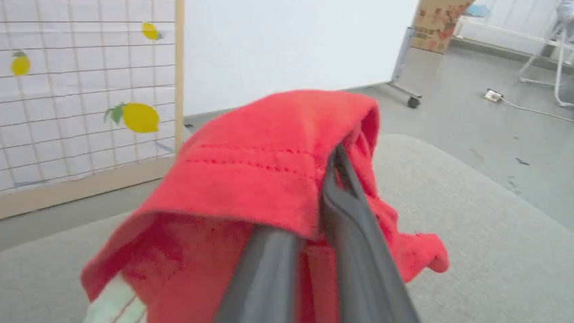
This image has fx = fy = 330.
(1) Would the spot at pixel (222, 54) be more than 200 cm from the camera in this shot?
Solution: No.
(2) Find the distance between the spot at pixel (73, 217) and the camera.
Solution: 80.0 cm.
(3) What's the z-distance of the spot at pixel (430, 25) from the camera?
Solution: 260.7 cm.
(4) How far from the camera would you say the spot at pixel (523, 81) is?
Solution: 250.5 cm.
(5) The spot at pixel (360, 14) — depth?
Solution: 125.4 cm.
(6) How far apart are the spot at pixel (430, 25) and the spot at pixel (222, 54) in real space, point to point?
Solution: 226.3 cm.
